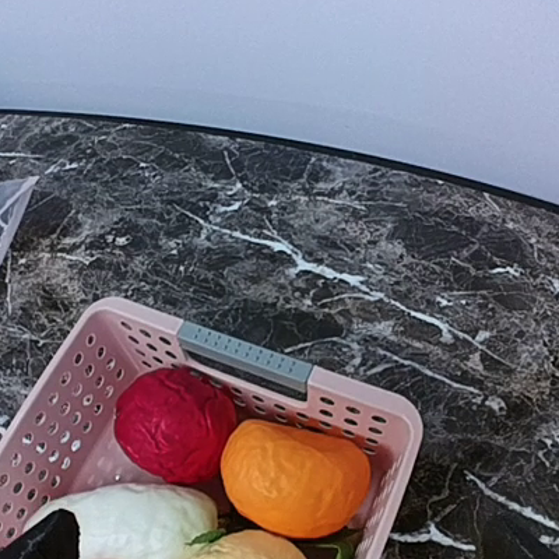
Question: Would a 8 cm forward shift leave the gripper's fingertips short of the basket at x=59, y=449?
Answer: Yes.

Question: Which way do you shift the gripper sideways to narrow the gap between it and the basket at x=59, y=449?
Answer: Left.

Question: In the photo, is the red ball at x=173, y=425 further right or further left than the basket at x=59, y=449?
Answer: Right.

